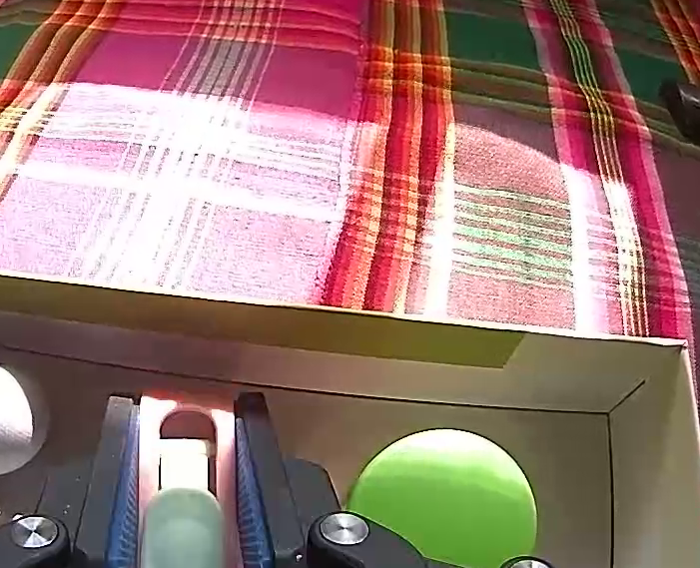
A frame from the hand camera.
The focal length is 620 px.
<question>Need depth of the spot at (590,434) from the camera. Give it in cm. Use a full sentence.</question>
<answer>The spot at (590,434) has a depth from the camera of 13.8 cm.</answer>
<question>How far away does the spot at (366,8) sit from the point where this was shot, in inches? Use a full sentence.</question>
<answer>Looking through the camera, the spot at (366,8) is about 9.0 in away.</answer>
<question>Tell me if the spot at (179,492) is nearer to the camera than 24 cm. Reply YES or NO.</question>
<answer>YES.</answer>
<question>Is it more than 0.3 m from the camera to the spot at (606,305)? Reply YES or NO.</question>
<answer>NO.</answer>
